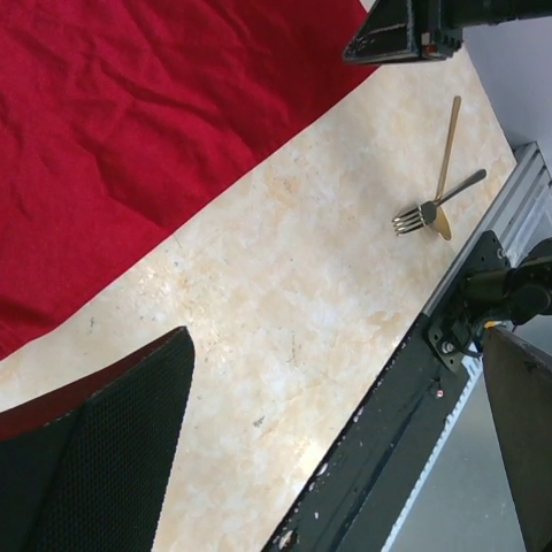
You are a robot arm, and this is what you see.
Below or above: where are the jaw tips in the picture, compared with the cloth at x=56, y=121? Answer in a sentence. The jaw tips appear below the cloth at x=56, y=121 in the picture.
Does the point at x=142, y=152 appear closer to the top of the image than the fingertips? Yes.
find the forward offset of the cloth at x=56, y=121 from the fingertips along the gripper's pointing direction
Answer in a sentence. Along the gripper's pointing direction, the cloth lies ahead of the fingertips by 20.9 cm.
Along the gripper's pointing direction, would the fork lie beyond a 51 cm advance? No.
